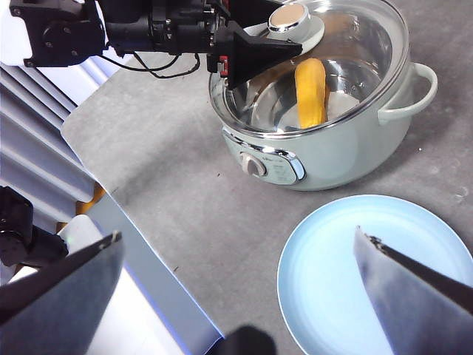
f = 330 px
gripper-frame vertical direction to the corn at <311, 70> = up
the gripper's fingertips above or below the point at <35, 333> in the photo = above
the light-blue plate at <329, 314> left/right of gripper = right
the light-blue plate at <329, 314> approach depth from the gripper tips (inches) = 6.8
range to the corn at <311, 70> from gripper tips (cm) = 37.7
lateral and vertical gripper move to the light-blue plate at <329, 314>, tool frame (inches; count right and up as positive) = (3.8, -8.0)
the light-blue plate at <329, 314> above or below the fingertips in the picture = below
